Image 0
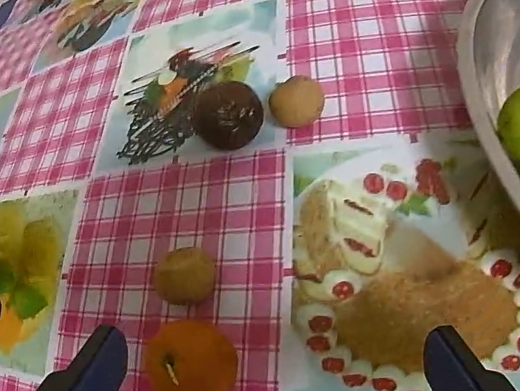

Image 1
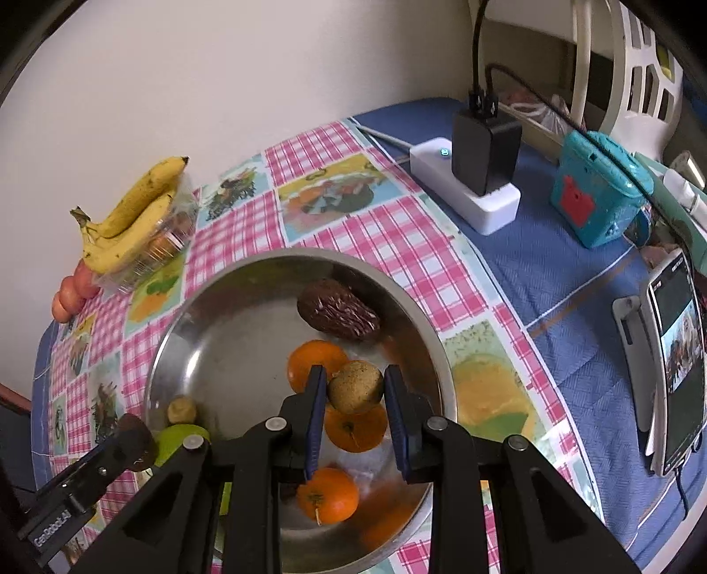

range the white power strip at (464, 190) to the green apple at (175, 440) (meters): 0.30
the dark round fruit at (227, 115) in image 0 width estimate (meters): 0.03
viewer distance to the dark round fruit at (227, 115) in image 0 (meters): 0.18
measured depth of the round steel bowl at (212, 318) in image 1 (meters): 0.21
